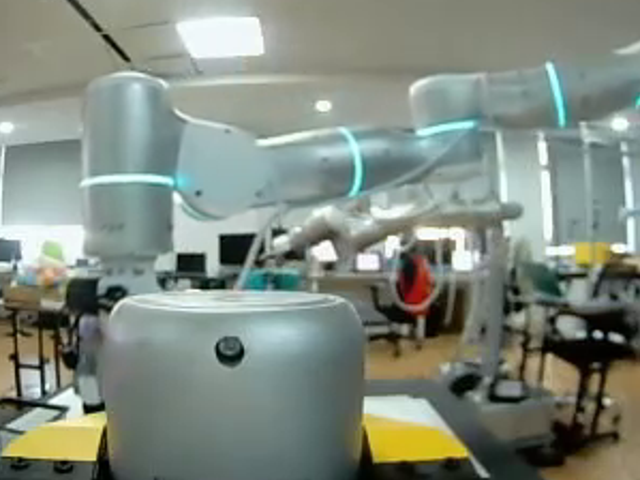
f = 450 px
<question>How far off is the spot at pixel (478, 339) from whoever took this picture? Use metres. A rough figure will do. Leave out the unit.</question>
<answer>2.2</answer>
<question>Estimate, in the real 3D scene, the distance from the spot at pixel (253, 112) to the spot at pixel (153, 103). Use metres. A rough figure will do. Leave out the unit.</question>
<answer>4.6</answer>
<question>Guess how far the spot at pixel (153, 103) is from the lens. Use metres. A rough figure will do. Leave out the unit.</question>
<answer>0.4</answer>
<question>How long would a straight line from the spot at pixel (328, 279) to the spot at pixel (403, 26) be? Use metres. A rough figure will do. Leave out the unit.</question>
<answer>2.8</answer>
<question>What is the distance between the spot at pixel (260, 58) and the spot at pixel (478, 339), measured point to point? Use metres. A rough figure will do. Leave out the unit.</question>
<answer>2.8</answer>
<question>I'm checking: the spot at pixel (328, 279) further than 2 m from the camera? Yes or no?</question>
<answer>Yes</answer>
